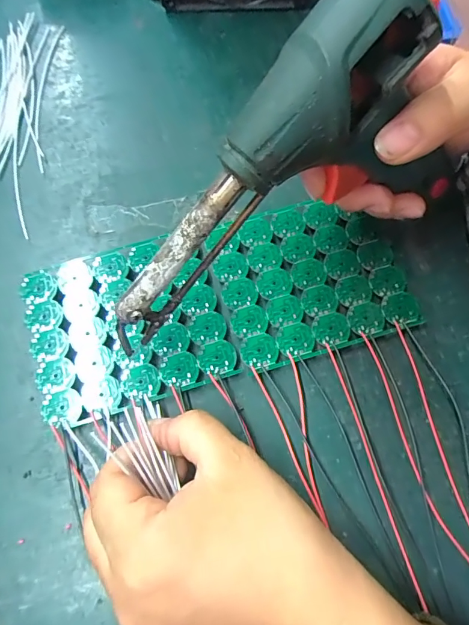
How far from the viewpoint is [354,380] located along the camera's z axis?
0.24 meters

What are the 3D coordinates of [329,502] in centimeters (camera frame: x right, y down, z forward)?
(4.9, 9.8, 21.6)

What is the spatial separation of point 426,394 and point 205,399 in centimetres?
12.3

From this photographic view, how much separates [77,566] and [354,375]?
0.17 m

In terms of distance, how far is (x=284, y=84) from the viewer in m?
0.15

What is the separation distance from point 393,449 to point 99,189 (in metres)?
0.24

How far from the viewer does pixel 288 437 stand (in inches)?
8.88

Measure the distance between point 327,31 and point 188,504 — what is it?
0.578ft

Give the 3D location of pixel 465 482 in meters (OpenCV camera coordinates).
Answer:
(0.121, 0.090, 0.221)

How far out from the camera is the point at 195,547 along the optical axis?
0.481ft

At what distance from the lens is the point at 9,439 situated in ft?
0.73

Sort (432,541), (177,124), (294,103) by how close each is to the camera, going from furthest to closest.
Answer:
1. (177,124)
2. (432,541)
3. (294,103)

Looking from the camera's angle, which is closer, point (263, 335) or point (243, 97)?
point (263, 335)

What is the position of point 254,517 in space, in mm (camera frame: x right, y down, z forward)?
(7, 76, 155)

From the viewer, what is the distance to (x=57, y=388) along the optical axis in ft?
0.74

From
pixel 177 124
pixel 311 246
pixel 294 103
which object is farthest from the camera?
pixel 177 124

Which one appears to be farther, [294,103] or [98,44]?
[98,44]

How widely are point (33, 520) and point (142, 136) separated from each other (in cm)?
24.6

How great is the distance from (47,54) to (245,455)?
33.3cm

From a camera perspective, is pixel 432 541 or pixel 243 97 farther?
pixel 243 97

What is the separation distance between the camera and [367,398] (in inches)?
9.23

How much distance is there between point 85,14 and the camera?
13.55 inches

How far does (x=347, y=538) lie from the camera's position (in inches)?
8.27
